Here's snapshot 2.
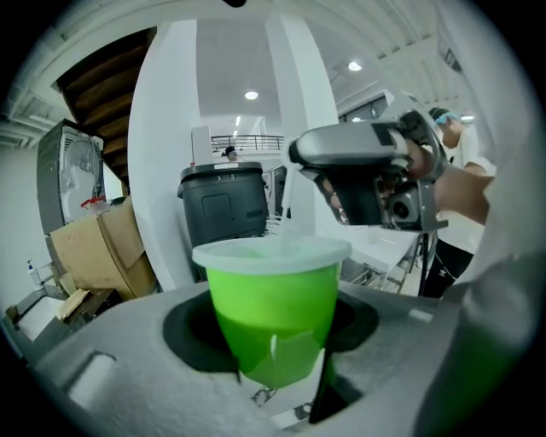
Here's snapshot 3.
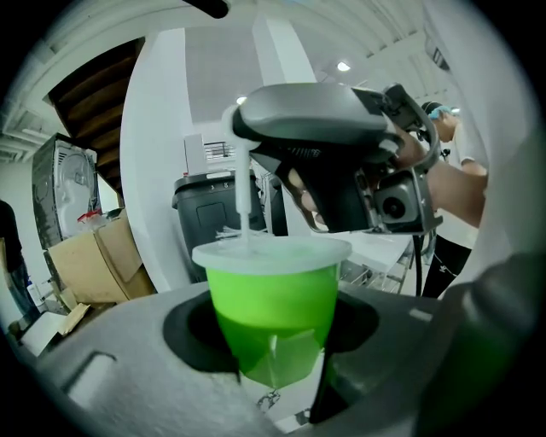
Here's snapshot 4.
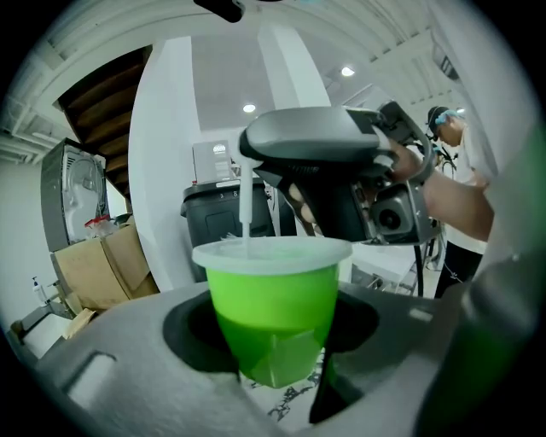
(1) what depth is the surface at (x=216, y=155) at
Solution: 179.8 cm from the camera.
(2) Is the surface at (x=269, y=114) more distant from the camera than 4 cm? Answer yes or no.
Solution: yes
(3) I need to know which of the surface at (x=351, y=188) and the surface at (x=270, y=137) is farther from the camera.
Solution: The farther one is the surface at (x=351, y=188).
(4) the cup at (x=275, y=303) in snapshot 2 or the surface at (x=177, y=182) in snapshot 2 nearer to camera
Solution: That would be the cup at (x=275, y=303) in snapshot 2.
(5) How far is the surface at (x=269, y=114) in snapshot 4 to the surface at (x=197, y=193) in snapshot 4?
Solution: Around 69.7 cm, point to point.
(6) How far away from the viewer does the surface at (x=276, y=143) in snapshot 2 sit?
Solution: Roughly 526.1 cm from the viewpoint.
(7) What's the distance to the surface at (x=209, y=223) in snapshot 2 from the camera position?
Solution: 69.3 cm, roughly.
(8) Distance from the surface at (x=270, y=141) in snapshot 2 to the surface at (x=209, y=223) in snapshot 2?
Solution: The distance is about 556.0 cm.
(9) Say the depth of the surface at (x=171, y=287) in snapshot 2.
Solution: That's 56.9 cm.
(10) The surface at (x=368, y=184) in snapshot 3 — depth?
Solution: Estimated at 9.9 cm.
